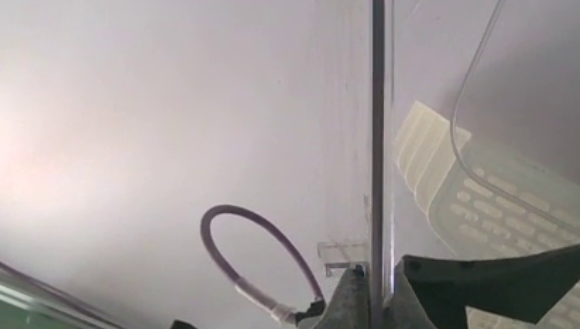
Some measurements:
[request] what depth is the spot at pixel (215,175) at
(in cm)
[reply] 92.7 cm.
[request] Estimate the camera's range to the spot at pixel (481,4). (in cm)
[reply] 76.5 cm from the camera.
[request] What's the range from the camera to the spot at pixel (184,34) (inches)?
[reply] About 33.4 in from the camera.
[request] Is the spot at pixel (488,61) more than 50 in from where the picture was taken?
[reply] Nope
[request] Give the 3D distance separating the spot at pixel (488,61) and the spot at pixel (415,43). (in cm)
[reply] approx 10.1 cm
